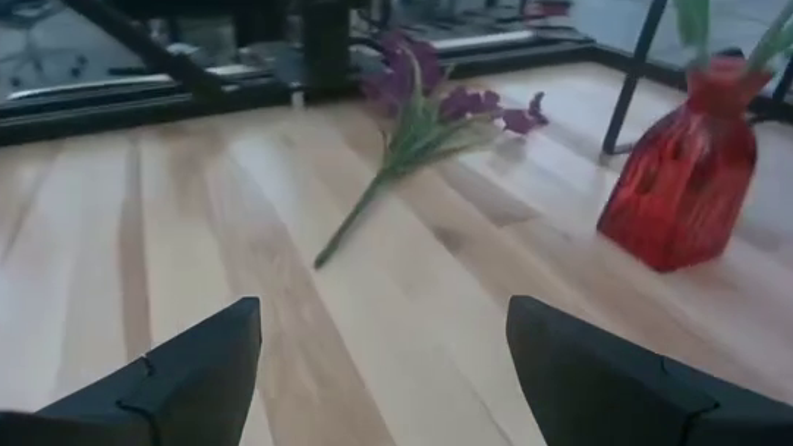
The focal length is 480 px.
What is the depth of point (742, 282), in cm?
26.7
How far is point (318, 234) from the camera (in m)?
0.315
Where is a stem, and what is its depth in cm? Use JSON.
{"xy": [378, 179], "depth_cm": 36.6}
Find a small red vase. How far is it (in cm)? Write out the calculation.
Location: (672, 209)
Endpoints: (646, 263), (744, 68)
Size in pixels = √((744 − 646)² + (263 − 68)²) = 218 px
Actual size ≈ 11.2 cm
Distance from the camera = focal length × actual size / size in pixels = 480 × 11.2 / 218 = 24.7 cm
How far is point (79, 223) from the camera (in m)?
0.331
